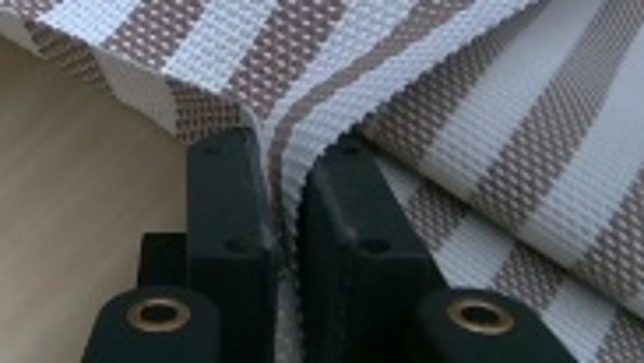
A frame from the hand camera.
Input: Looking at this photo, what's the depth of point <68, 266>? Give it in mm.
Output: 157
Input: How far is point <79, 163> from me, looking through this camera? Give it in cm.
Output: 16.9
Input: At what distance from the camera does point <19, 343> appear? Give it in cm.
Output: 14.8
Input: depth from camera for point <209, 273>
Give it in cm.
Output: 7.7
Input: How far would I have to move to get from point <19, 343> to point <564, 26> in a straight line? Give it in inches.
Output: 5.5
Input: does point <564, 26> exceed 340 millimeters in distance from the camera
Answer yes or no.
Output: no
